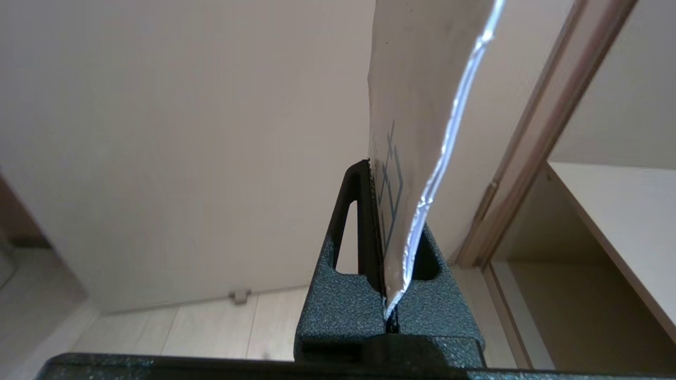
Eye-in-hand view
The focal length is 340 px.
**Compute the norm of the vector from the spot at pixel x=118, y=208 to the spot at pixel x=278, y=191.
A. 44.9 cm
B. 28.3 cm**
B.

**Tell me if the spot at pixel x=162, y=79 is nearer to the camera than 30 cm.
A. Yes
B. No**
B.

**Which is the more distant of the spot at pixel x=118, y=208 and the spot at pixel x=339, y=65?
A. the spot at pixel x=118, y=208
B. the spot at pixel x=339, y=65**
A.

